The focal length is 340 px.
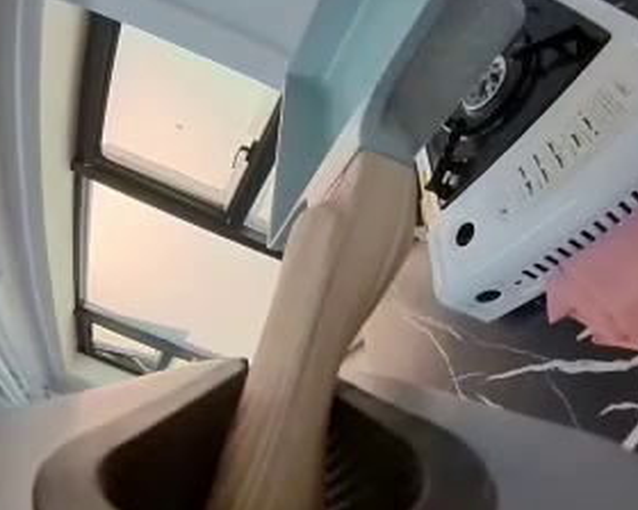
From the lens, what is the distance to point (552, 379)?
26.1 cm

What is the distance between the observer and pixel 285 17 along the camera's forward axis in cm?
82.9

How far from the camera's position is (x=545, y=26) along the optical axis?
251 millimetres

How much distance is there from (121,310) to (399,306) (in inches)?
112.24

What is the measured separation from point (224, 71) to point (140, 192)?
0.810 metres

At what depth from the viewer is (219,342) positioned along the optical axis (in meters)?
2.902

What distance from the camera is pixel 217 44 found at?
2.852ft

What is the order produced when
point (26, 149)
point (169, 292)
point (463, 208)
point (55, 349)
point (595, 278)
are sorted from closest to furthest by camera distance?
point (595, 278)
point (463, 208)
point (26, 149)
point (169, 292)
point (55, 349)

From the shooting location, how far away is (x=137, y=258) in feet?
7.013

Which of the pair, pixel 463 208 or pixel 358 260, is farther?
pixel 463 208

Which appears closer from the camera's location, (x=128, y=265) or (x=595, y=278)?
(x=595, y=278)

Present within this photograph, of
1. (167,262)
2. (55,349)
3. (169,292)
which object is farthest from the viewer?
(55,349)

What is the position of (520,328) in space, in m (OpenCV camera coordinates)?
(0.189, 0.073, 0.308)

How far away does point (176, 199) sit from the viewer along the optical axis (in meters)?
1.693

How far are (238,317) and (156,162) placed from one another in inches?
54.16

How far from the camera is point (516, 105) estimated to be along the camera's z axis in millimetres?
284

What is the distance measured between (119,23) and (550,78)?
4.845 feet

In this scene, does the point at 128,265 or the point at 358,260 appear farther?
the point at 128,265

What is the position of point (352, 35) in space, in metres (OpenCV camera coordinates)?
(0.027, -0.155, 0.215)

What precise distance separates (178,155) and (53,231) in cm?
89.6

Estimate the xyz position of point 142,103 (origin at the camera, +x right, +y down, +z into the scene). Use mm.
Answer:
(-788, -666, 1320)

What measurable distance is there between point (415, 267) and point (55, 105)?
150.1cm

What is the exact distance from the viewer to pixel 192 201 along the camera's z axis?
1.724 meters
